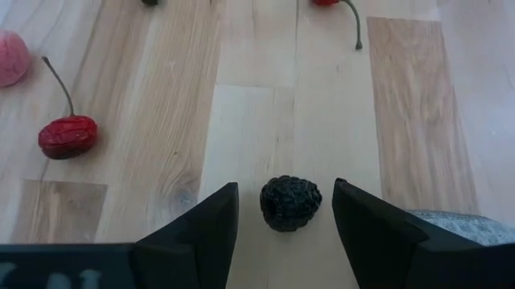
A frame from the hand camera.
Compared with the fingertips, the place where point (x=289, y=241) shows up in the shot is lower.
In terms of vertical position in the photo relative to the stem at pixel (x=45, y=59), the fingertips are further down.
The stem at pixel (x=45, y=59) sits 15.2cm from the gripper's fingertips.
